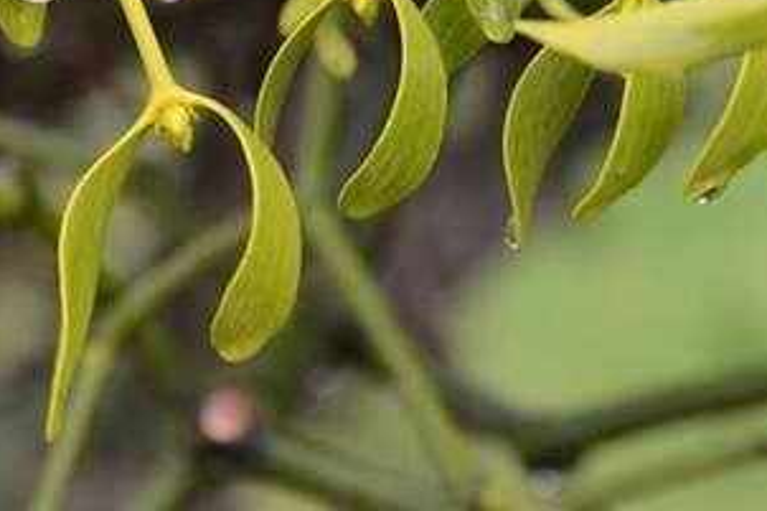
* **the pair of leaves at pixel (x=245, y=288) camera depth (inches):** 18.6
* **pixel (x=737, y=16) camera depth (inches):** 15.7
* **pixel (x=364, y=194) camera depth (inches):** 18.9
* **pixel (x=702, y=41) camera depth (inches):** 15.7
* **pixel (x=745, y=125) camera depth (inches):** 18.1
